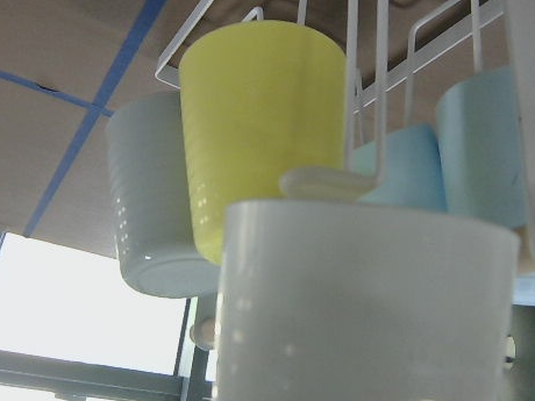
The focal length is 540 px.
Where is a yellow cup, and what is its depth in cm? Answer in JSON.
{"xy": [262, 81], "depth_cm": 19.7}
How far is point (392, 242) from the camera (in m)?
0.104
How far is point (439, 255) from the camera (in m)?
0.105
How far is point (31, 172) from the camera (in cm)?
54.4
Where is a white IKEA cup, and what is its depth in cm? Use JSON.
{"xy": [363, 314], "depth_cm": 10.3}
